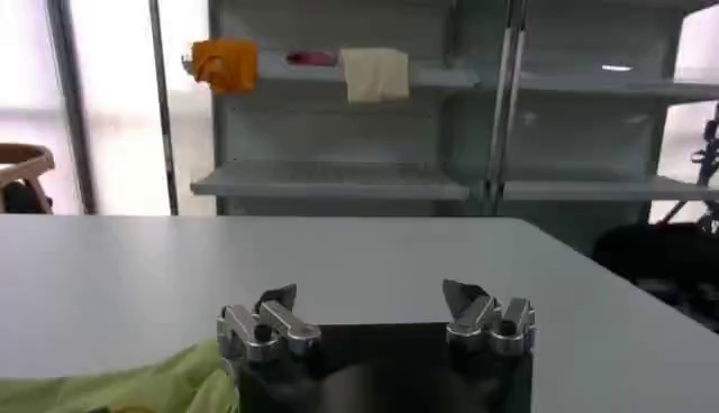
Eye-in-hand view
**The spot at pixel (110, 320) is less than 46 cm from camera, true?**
Yes

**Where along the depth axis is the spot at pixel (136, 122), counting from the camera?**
165.2 cm

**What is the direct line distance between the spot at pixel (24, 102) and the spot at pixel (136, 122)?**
48.3 cm

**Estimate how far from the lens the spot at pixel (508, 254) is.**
54.2 cm

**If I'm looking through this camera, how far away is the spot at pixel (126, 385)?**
26.4 cm

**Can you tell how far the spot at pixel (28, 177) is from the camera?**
138.0 cm

